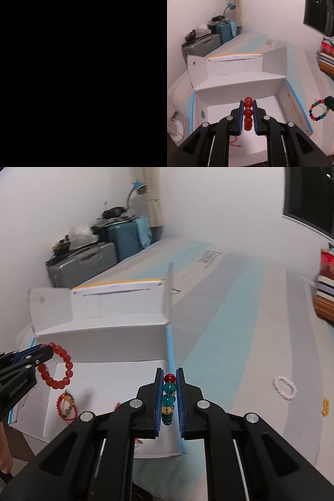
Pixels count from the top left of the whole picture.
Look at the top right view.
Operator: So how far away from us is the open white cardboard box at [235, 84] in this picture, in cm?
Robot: about 24.7 centimeters
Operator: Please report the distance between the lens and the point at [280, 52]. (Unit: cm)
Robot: about 30.1 centimeters
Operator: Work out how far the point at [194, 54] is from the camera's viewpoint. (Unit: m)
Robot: about 0.566 meters
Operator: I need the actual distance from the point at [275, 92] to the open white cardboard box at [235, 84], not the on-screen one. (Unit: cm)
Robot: about 19.3 centimeters
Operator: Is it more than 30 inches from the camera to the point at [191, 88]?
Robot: no
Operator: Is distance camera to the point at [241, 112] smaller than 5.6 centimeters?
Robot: no
